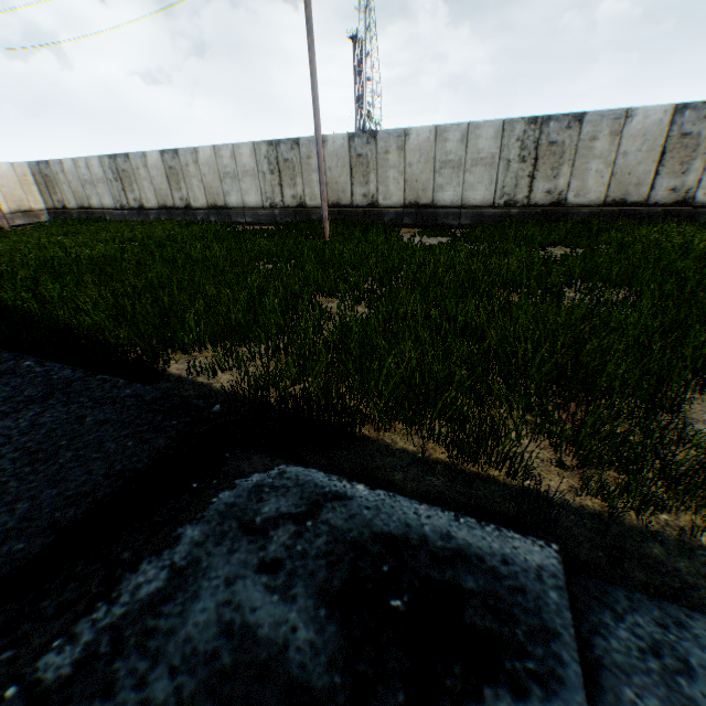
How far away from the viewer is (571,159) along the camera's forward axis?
1242 cm

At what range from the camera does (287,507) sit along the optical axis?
2.77m

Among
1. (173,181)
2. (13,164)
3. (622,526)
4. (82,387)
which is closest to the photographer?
(622,526)

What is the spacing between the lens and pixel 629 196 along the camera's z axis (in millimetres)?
12273

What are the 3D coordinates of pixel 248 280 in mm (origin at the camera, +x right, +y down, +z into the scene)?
(-2372, -1644, 8031)

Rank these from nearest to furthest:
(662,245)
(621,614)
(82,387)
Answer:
(621,614)
(82,387)
(662,245)

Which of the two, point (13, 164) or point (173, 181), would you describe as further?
point (13, 164)

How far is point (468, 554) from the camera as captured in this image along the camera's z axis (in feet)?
7.91

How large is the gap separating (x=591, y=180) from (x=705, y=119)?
305cm

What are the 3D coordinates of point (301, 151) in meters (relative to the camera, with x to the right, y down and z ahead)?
(-2.32, -9.11, 15.97)

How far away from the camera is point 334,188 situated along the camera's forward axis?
16125 millimetres

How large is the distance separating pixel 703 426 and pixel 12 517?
20.3ft

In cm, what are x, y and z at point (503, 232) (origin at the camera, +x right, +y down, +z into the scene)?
(533, -427, 1248)

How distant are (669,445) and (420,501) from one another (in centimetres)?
257

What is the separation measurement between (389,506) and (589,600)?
1407mm

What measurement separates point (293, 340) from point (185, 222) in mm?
15989

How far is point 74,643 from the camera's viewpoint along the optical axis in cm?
178

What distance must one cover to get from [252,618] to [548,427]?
3.12 meters

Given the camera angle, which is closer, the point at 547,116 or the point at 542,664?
the point at 542,664

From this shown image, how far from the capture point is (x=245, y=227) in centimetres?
1827

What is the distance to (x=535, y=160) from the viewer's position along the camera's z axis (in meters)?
12.8

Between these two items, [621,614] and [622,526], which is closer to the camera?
[621,614]

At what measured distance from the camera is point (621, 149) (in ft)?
38.7
